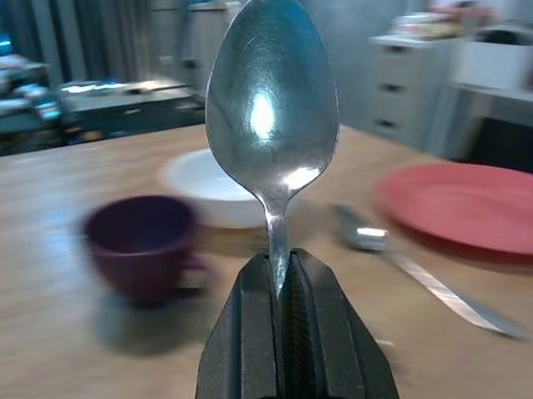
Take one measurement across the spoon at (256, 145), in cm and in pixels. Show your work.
Physical size ~ 3.6 cm
Edges: (210, 145), (334, 145)
Apparent size = 334 - 210 = 124 px
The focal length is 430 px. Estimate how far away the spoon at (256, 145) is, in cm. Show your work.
Distance = focal length * physical size / apparent size = 430 * 3.6 / 124 = 12.5 cm
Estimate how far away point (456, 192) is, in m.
0.442
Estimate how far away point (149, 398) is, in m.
0.231
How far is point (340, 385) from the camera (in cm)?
6.5
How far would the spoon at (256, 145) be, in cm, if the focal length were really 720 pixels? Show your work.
Distance = focal length * physical size / apparent size = 720 * 3.6 / 124 = 20.9 cm
